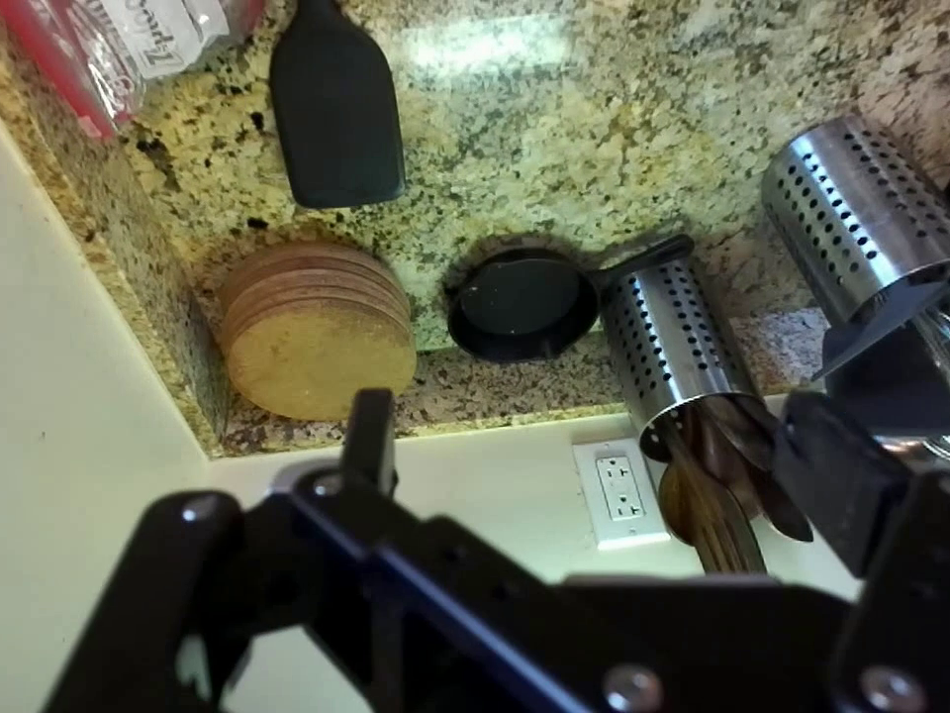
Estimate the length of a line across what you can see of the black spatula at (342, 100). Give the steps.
Physical size: about 9.2 cm
Edge pixels: (274, 111), (394, 92)
Size in the image = sqrt((394 - 274)^2 + (111 - 92)^2) = 121 px
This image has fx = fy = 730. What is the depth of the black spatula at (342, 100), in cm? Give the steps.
Distance = focal length * physical size / size in the image = 730 * 9.2 / 121 = 55.5 cm
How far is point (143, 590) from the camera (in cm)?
9.1
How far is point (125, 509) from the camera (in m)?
0.563
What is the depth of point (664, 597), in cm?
9.3
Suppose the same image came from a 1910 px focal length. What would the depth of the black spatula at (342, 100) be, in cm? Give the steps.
Distance = focal length * physical size / size in the image = 1910 * 9.2 / 121 = 145.2 cm
